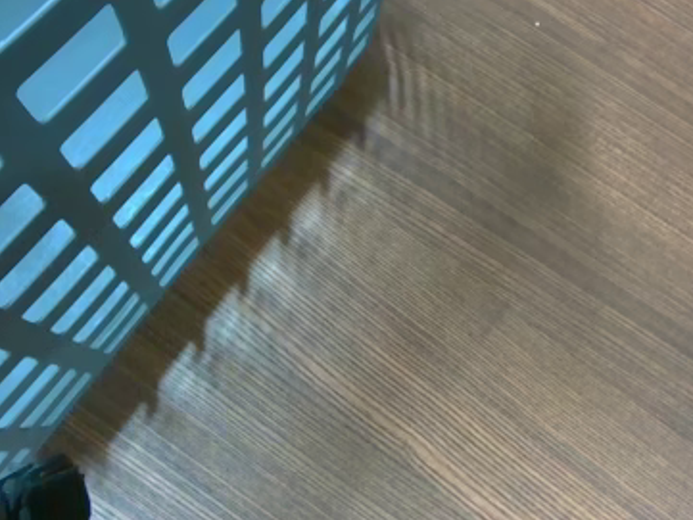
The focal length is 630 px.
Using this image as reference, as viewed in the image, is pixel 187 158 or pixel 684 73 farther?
pixel 684 73

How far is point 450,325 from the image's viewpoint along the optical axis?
0.339m

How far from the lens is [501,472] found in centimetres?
31.4

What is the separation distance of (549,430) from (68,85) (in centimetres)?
28.0

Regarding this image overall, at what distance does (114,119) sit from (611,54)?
35.4 cm

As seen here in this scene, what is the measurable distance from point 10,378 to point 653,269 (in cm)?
32.5

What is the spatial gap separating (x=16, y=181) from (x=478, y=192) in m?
0.272

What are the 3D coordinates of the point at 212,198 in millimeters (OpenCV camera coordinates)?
(-56, -26, 272)

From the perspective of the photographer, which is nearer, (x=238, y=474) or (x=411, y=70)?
(x=238, y=474)

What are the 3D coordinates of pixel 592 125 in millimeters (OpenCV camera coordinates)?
(158, -86, 385)

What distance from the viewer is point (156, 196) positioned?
0.703 feet

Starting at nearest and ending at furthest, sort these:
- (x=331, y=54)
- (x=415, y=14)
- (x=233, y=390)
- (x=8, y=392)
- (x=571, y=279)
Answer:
(x=8, y=392), (x=331, y=54), (x=233, y=390), (x=571, y=279), (x=415, y=14)

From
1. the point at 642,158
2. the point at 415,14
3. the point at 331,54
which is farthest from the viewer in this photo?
the point at 415,14

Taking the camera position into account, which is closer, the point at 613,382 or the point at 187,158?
the point at 187,158

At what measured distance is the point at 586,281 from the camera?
350 mm

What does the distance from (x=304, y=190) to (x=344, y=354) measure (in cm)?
9.7

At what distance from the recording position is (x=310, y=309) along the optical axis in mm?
341

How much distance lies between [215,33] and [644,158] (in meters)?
0.301

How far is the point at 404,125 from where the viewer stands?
381 mm

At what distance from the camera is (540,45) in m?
0.404

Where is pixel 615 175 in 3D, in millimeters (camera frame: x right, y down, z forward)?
(168, -53, 374)

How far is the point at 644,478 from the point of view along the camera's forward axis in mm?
314

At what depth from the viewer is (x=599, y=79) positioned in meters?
0.397
